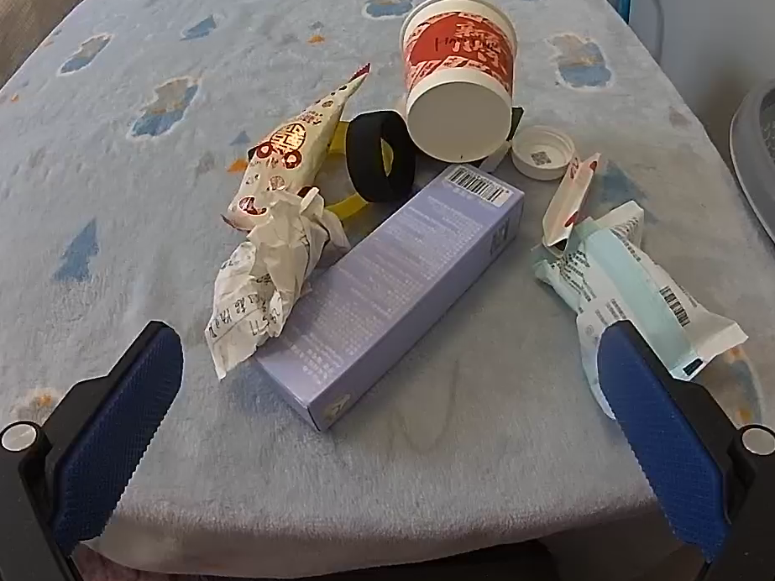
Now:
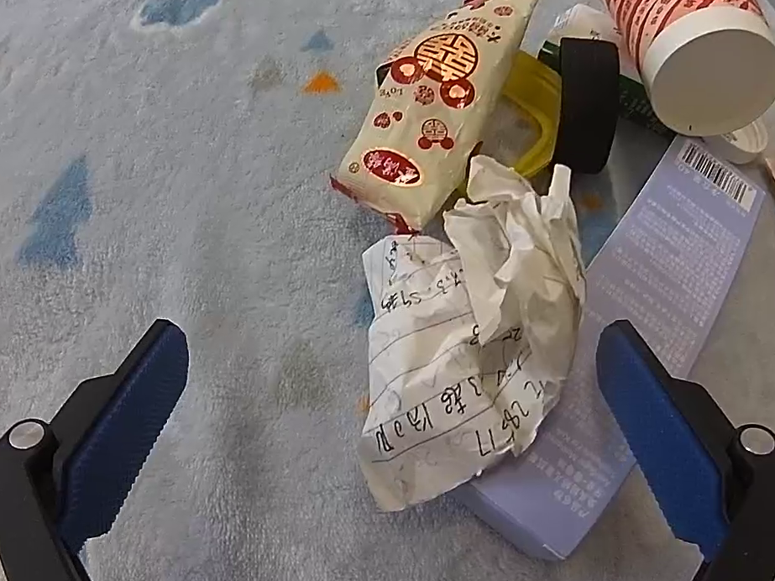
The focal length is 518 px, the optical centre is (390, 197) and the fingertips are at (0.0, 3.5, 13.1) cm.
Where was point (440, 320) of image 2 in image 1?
[242, 271]
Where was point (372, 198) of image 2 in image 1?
[241, 224]
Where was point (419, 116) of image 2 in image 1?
[268, 175]
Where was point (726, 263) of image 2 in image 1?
[463, 241]
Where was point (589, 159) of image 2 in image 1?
[388, 189]
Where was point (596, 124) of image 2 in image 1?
[369, 165]
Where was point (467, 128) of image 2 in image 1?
[296, 179]
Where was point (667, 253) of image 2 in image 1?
[412, 238]
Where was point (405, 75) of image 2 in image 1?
[264, 152]
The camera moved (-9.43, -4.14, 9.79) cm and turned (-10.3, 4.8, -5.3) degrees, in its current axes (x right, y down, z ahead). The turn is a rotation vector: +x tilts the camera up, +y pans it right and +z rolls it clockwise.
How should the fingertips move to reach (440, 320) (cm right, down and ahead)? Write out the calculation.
Match in image 1: (242, 271)
Lens distortion: small
Corrected for the turn = (242, 271) rotated by (10.3, -4.8, 5.3) degrees = (193, 162)
Disparity in x = 193 - 440 = -247 px
Pixels from centre = 193 - 390 = -197 px
Depth = (focal length * move right - pixels from centre * move ahead) / disparity = (518 * (-9.43) - (-197) * 9.79) / (-247) = (-4884.74 - (-1928.63)) / (-247) = -2956.11 / (-247) = 12.0 cm
Right of the camera = (x - centre x) * depth / focal length = (440 - 390) * 12.0 / 518 = 1.2 cm
Down from the camera = (y - centre y) * depth / focal length = (320 - 197) * 12.0 / 518 = 2.8 cm
Offset = (right, down, depth) - fingertips = (1.2, 2.8, 12.0) - (0.0, 3.5, 13.1) = (1.2, -0.7, -1.1) cm
Would the fingertips close on that exact spot? yes
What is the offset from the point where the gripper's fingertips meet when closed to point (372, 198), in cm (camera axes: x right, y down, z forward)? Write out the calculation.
Match in image 1: (241, 224)
Lens distortion: small
Corrected for the turn = (241, 224) rotated by (10.3, -4.8, 5.3) degrees = (193, 113)
Disparity in x = 193 - 372 = -179 px
Pixels from centre = 193 - 390 = -197 px
Depth = (focal length * move right - pixels from centre * move ahead) / disparity = (518 * (-9.43) - (-197) * 9.79) / (-179) = (-4884.74 - (-1928.63)) / (-179) = -2956.11 / (-179) = 16.5 cm
Right of the camera = (x - centre x) * depth / focal length = (372 - 390) * 16.5 / 518 = -0.6 cm
Down from the camera = (y - centre y) * depth / focal length = (198 - 197) * 16.5 / 518 = 0.0 cm
Offset = (right, down, depth) - fingertips = (-0.6, 0.0, 16.5) - (0.0, 3.5, 13.1) = (-0.6, -3.5, 3.4) cm
Would the fingertips close on that exact spot? no
